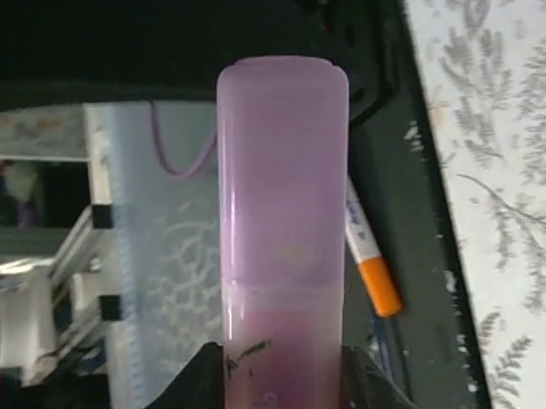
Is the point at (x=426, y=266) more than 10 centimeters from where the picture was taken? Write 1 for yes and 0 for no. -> 1
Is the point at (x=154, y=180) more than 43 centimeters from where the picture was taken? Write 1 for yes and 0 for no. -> 1
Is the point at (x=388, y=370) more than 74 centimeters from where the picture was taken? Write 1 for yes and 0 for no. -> 0
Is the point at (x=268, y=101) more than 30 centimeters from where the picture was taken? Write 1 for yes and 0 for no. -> 0
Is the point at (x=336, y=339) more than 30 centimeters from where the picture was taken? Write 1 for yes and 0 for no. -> 0
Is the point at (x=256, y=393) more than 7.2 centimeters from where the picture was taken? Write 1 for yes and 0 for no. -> 1
